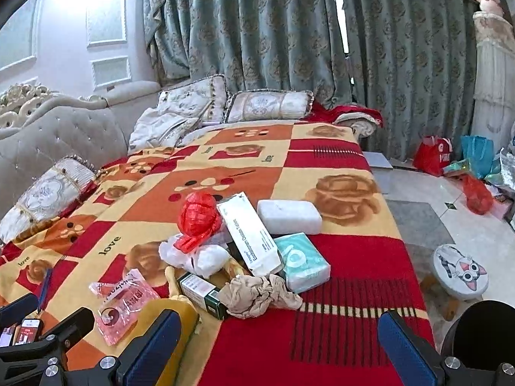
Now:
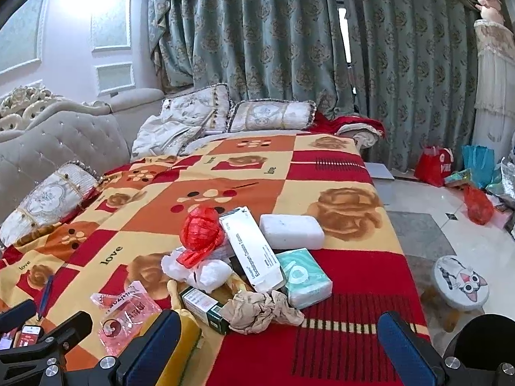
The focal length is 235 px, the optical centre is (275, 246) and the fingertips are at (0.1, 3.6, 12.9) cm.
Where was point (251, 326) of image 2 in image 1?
[249, 310]
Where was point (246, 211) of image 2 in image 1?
[243, 197]
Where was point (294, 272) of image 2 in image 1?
[292, 256]
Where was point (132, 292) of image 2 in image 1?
[130, 280]
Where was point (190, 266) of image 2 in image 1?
[187, 251]
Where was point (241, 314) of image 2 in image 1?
[238, 298]
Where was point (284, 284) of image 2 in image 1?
[282, 268]
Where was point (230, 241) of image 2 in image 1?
[227, 227]
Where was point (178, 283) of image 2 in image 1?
[176, 269]
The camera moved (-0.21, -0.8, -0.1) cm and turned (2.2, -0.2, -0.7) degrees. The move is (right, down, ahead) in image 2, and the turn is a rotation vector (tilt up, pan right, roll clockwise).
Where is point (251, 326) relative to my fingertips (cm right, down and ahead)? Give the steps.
Same point in image 1: (249, 310)
Lens distortion: small
Corrected for the turn = (249, 310) rotated by (-2.2, 0.2, 0.7) degrees = (249, 319)
Shift in y = 319 - 326 = -7 px, too small to triangulate
Depth ~ 22.9 cm
Right of the camera ~ -2.5 cm
Down from the camera ~ 8.2 cm
From the fingertips = (right, down, depth) - fingertips = (-2.5, 8.2, 22.9) - (0.1, 3.6, 12.9) = (-2.6, 4.6, 10.0) cm
Between the fingers? no
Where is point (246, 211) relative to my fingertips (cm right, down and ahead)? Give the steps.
Same point in image 1: (243, 197)
Lens distortion: small
Corrected for the turn = (243, 197) rotated by (-2.2, 0.2, 0.7) degrees = (245, 206)
Shift in y = 206 - 211 = -5 px, too small to triangulate
Depth ~ 31.8 cm
Right of the camera = (x - centre x) * depth / focal length = (246 - 275) * 31.8 / 235 = -3.9 cm
Down from the camera = (y - centre y) * depth / focal length = (211 - 246) * 31.8 / 235 = -4.7 cm
From the fingertips = (right, down, depth) - fingertips = (-3.9, -4.7, 31.8) - (0.1, 3.6, 12.9) = (-4.0, -8.3, 18.9) cm
Between the fingers? no
